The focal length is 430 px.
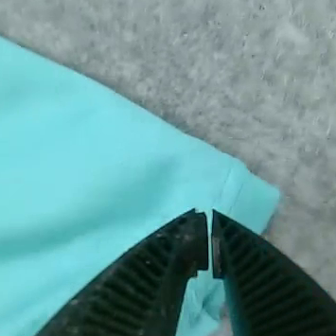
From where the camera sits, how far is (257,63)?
0.191 meters

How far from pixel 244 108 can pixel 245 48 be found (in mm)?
26

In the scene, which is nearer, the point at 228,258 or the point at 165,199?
the point at 228,258

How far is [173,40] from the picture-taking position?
0.185m

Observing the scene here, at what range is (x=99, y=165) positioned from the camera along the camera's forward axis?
180 millimetres

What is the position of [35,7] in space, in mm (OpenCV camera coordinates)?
(-51, -63, 177)

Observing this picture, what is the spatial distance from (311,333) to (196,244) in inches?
1.84

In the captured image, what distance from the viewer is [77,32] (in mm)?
179

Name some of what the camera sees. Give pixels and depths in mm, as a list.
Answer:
- shirt (42,155): 178 mm

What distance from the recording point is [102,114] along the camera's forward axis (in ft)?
0.590

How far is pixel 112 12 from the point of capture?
0.181 meters

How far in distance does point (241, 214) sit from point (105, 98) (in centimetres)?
7.5

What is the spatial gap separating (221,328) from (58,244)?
0.265 ft

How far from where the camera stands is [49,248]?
0.589 ft

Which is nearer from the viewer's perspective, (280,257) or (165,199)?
(280,257)

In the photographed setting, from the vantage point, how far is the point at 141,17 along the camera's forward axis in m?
0.183

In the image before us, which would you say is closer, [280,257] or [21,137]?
[280,257]

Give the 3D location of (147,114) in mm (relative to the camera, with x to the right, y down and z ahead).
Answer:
(-8, -22, 181)
